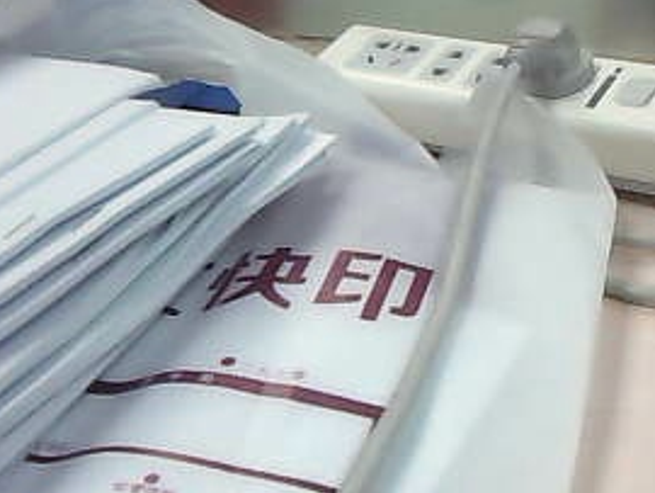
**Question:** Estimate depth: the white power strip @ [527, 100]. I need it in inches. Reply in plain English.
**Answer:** From where the picture was taken, the white power strip @ [527, 100] is about 18.1 inches away.

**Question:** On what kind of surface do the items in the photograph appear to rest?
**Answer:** A light, pinkish-beige surface

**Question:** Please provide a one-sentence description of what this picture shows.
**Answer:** A stack of white papers or envelopes lies on a translucent plastic bag printed with dark red Chinese characters, with a grey cable running across the bag from a plug in a white power strip.

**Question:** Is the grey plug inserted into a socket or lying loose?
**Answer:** Inserted into a socket

